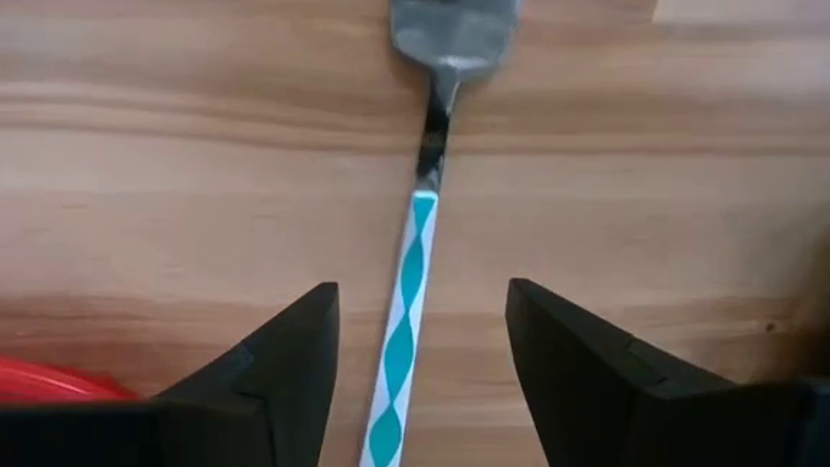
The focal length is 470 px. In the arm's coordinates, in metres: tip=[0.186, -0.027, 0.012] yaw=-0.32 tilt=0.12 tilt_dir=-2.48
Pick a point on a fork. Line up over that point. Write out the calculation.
Fork: at (427, 175)
Spot straight below the gripper: (421, 249)
Offset right in the image ≈ 0.001 m
Offset up in the image ≈ 0.022 m
Image right, in the arm's axes = (cos(yaw), sin(yaw)) = (cos(-0.32), sin(-0.32)) = (0.949, -0.315)
Image up, in the arm's axes = (-sin(yaw), cos(yaw)) = (0.315, 0.949)
Move = offset right × image right + offset up × image up = 0.001 × (0.949, -0.315) + 0.022 × (0.315, 0.949) = (0.008, 0.021) m
Target = tip + move = (0.186, -0.027) + (0.008, 0.021) = (0.194, -0.006) m
Length of the move = √(0.008² + 0.021²) = 0.022 m
Lined up before moving (within 0.02 m)? 0.022 ≥ 0.02, so no
